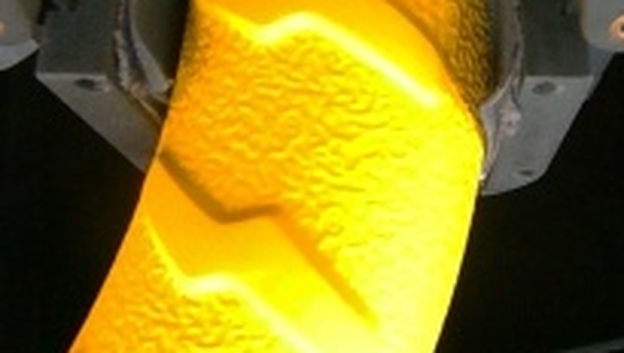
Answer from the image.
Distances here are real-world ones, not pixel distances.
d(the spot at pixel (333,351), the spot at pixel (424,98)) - 1 in
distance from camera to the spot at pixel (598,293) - 38 in
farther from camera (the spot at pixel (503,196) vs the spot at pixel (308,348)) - the spot at pixel (503,196)
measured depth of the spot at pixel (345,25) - 3 in
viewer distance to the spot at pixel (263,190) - 3 in
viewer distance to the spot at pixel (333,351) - 3 in
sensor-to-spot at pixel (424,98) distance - 3 in
